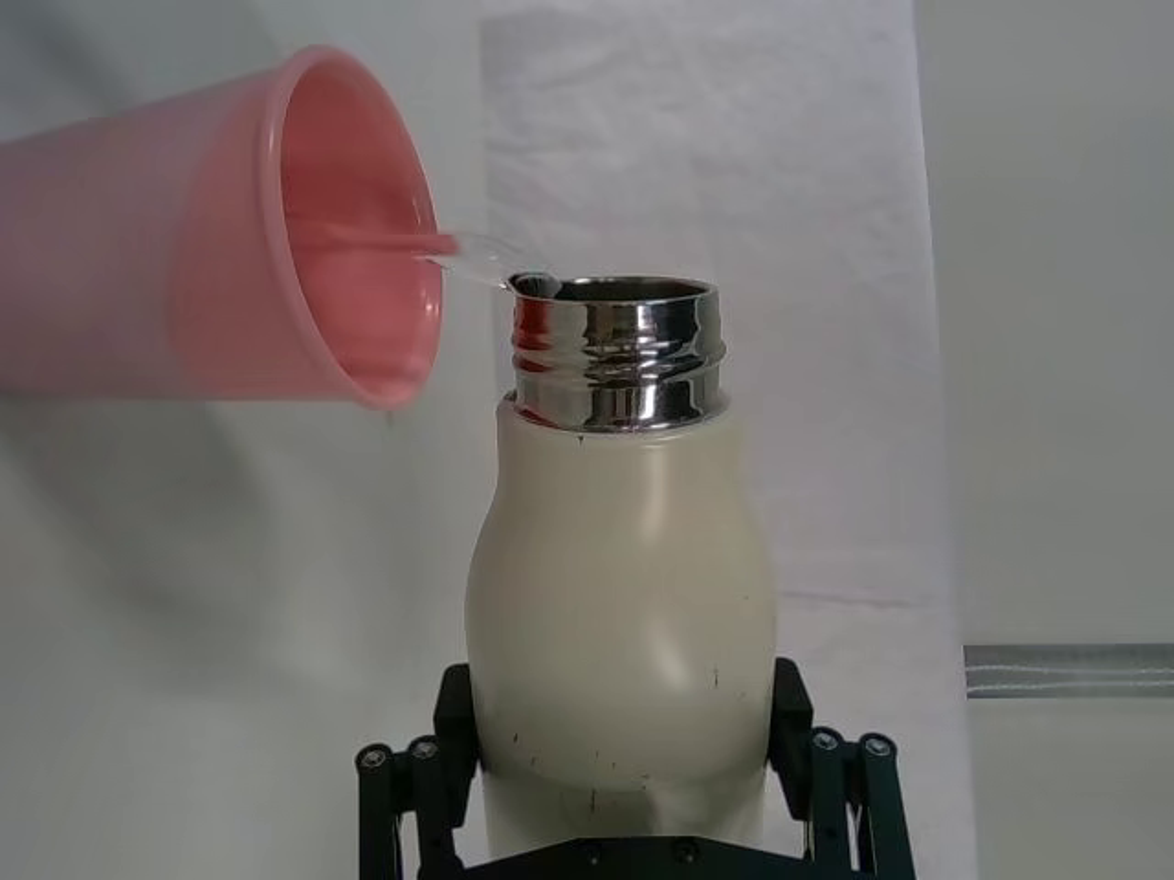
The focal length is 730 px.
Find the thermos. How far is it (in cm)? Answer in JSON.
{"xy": [619, 607], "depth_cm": 13.5}
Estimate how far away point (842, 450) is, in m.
0.507
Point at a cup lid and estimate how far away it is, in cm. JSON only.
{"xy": [241, 257], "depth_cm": 11.2}
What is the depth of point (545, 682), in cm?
14.0
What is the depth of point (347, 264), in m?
0.171
